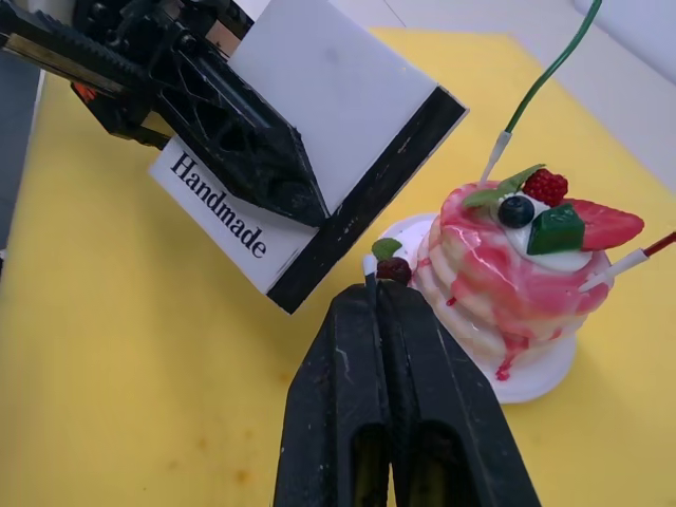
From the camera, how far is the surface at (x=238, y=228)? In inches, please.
about 5.4 in
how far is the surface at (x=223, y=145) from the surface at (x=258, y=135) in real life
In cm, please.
about 1.3 cm
